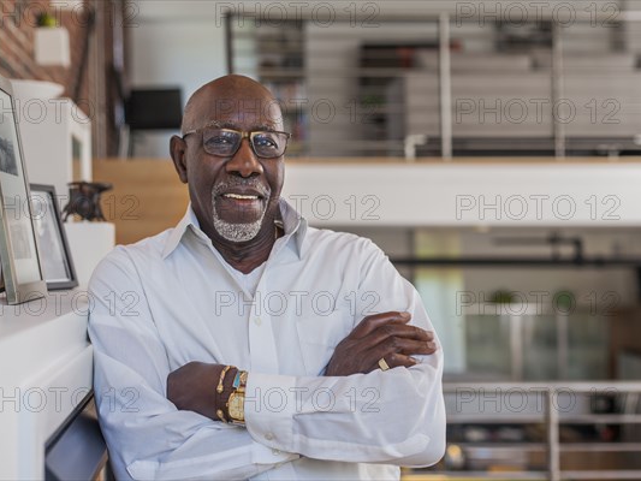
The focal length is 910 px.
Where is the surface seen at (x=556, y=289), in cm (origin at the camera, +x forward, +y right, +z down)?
(860, 224, 46)

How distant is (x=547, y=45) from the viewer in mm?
7755

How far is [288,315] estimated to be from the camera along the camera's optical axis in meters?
1.62

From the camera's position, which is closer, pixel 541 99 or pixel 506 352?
pixel 541 99

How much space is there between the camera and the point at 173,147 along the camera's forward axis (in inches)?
69.4

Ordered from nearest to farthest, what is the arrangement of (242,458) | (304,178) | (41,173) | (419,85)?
(242,458) → (41,173) → (304,178) → (419,85)

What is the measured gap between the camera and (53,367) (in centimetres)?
122

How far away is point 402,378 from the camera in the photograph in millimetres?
1498

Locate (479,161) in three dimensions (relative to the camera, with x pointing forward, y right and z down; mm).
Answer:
(4517, 790, -392)

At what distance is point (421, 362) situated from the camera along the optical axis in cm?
157

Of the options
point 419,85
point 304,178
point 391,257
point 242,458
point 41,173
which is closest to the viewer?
point 242,458

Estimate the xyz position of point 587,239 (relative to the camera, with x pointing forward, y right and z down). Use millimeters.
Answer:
(8606, 2536, -6)

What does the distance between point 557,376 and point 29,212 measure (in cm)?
764

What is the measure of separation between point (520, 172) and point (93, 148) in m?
2.68

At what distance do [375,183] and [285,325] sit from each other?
2.91m

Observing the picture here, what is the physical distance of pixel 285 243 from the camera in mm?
1684

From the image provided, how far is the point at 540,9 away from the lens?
6.47 m

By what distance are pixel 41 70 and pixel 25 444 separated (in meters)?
3.43

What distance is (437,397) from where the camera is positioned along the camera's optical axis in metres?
1.53

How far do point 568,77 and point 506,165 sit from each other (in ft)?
4.75

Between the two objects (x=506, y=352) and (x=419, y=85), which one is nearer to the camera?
(x=419, y=85)

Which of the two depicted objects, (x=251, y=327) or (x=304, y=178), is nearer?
(x=251, y=327)

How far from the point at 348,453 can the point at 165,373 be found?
1.12 feet
